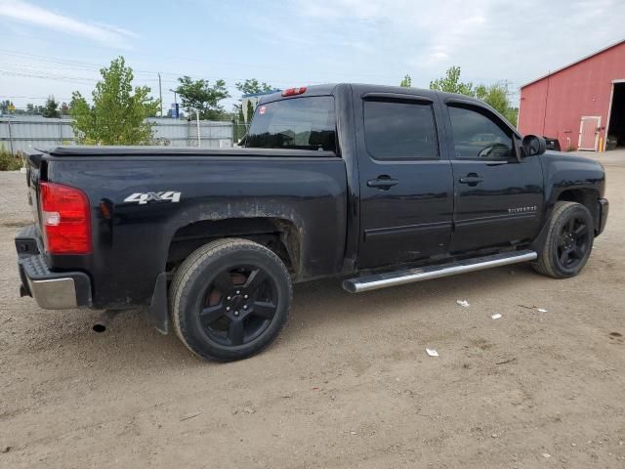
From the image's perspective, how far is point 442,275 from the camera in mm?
4242

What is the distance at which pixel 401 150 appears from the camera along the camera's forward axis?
4062 millimetres

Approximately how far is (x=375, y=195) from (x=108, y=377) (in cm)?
225

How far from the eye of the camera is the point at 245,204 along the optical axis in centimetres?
327

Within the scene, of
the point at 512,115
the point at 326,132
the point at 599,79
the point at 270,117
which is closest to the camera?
the point at 326,132

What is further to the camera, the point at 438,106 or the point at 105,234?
the point at 438,106

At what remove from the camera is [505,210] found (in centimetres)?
465

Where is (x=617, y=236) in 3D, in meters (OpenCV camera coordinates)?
(4.67, 0.04, 7.55)

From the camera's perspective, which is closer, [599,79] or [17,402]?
[17,402]

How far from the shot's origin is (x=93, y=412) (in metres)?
2.79

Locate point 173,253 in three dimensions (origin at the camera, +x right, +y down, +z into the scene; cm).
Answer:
(-96, 13, 339)

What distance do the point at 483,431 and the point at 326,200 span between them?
1.80 meters

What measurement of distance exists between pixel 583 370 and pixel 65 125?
2819 cm

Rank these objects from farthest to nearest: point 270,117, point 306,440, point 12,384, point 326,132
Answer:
1. point 270,117
2. point 326,132
3. point 12,384
4. point 306,440

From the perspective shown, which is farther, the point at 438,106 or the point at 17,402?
the point at 438,106

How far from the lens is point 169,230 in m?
3.03

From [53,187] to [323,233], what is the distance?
178cm

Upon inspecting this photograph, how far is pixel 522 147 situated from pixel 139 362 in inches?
154

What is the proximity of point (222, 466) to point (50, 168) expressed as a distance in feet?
5.98

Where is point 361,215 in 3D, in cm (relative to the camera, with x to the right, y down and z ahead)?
(37, -14, 374)

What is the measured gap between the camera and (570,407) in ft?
9.37

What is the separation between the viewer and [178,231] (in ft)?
10.6

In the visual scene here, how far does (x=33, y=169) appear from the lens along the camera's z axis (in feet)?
10.5
